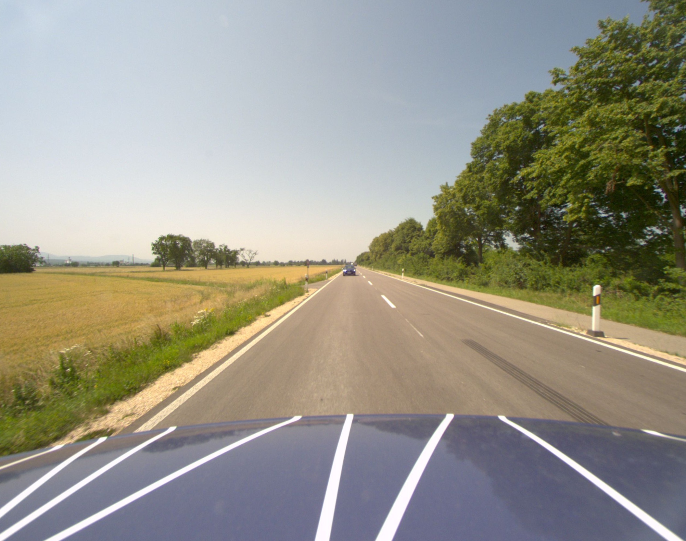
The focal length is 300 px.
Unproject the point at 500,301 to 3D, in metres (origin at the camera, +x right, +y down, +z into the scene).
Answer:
(7.58, 1.51, 14.03)

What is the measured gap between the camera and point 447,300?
13.2m

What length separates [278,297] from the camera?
51.6 feet

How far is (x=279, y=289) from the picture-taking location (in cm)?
1866

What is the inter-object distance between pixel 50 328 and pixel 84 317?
8.29 feet

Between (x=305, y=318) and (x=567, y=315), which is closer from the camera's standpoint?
(x=305, y=318)

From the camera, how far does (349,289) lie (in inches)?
752

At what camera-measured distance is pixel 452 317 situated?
9.10m

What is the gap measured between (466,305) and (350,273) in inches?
1122

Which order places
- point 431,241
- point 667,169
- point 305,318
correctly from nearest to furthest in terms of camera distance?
1. point 305,318
2. point 667,169
3. point 431,241

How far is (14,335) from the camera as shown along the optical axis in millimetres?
10758

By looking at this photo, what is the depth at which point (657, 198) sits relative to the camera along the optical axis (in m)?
14.4

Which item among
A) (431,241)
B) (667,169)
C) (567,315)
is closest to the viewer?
(567,315)

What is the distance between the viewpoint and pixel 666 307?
932 centimetres

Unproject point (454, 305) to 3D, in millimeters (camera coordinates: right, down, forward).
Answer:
(4512, 1392, 11763)

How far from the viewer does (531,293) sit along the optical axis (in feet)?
49.0

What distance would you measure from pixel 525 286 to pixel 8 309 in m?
28.6

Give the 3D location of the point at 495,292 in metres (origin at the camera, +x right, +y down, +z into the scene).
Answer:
(9.10, 1.27, 17.34)

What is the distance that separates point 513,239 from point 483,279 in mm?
13366

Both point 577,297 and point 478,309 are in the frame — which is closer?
point 478,309

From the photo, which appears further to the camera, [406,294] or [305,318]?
[406,294]

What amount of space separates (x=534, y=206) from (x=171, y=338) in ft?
78.9

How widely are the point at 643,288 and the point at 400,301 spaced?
2357 centimetres
